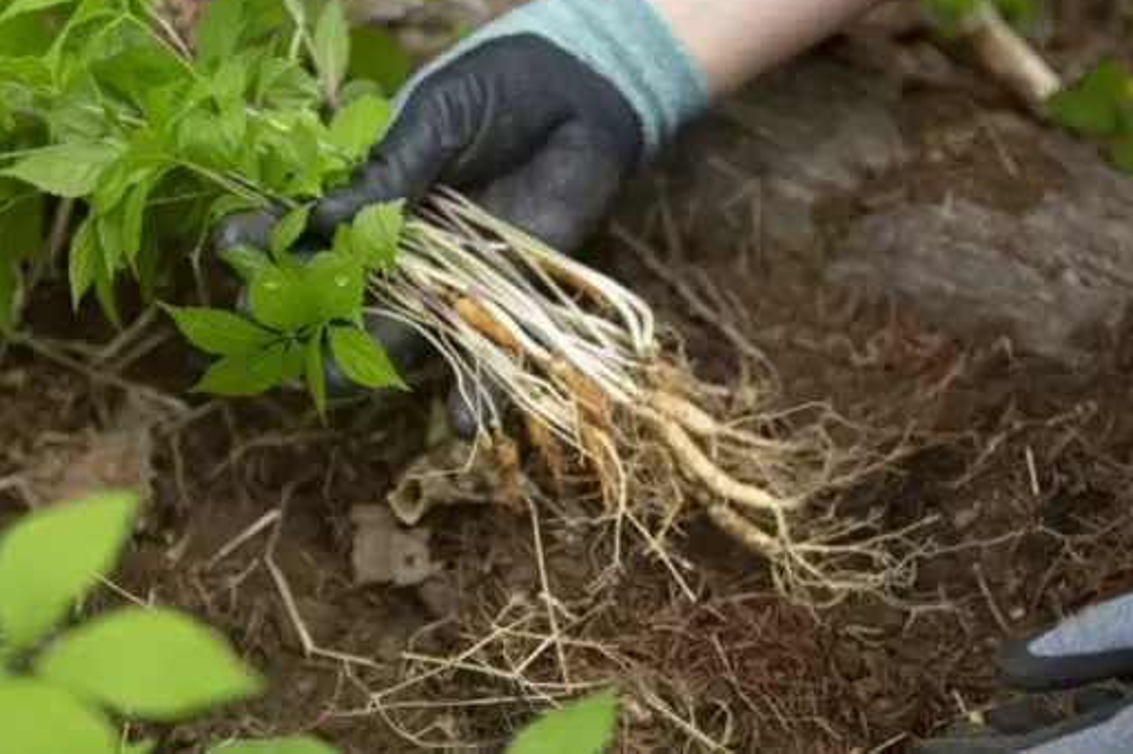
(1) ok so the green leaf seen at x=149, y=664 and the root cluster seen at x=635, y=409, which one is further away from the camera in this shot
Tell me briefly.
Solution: the root cluster
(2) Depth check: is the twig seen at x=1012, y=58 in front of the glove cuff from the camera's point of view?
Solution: No
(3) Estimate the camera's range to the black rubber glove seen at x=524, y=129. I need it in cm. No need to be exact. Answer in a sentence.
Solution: The depth is 86 cm.
